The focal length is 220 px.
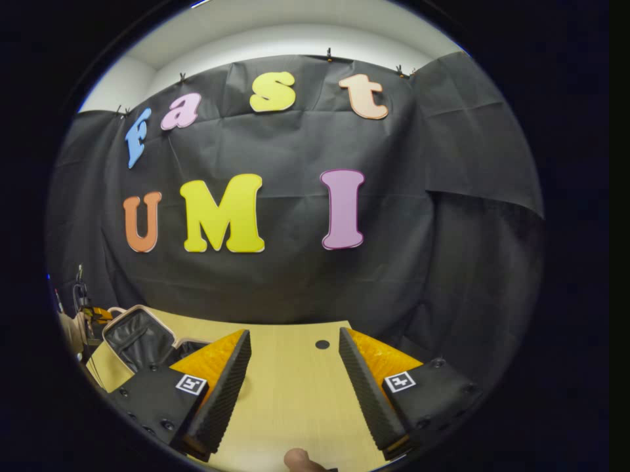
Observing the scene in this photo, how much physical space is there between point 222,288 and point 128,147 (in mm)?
935

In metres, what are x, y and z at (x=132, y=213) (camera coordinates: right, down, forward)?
(-0.838, -0.148, 0.732)

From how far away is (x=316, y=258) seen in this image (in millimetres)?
805

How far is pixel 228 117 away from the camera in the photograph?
2.277 feet

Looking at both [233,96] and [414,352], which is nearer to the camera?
[233,96]

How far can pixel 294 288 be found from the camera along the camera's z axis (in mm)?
822

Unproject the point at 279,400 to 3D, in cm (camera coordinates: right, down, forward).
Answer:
(-8.4, 51.2, 41.9)

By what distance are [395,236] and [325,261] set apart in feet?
1.017

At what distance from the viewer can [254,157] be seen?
2.392ft

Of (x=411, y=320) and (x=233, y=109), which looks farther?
(x=411, y=320)

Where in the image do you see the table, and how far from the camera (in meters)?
(287, 393), 0.452 meters

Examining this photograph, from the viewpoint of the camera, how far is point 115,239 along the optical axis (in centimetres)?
74.6

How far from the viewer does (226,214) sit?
748 mm

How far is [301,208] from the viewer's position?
0.770m

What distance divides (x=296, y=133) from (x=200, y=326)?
97.5cm

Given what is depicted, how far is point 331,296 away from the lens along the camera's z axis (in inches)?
33.08

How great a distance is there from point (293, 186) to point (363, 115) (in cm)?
45.2
